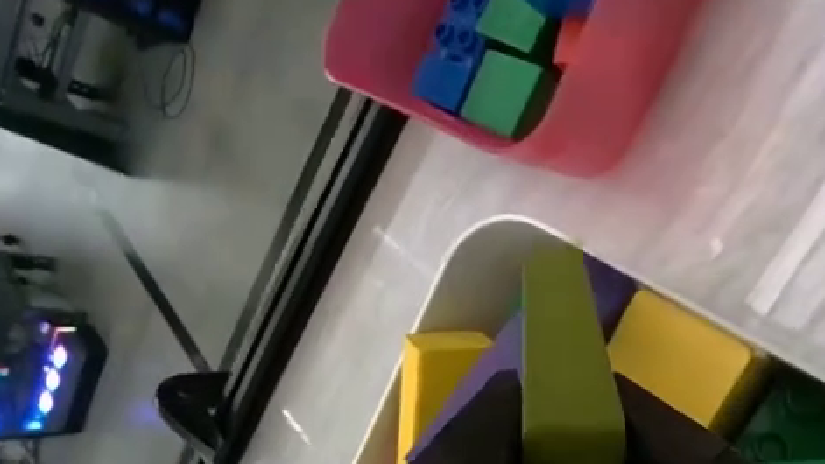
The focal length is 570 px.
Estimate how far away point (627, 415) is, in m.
0.085
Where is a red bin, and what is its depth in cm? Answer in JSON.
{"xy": [617, 116], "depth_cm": 20.4}
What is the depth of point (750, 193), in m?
0.200
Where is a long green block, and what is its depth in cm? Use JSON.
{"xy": [564, 361], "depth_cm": 9.5}
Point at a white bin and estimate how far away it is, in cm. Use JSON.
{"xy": [480, 244], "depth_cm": 16.7}
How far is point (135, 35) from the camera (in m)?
2.483
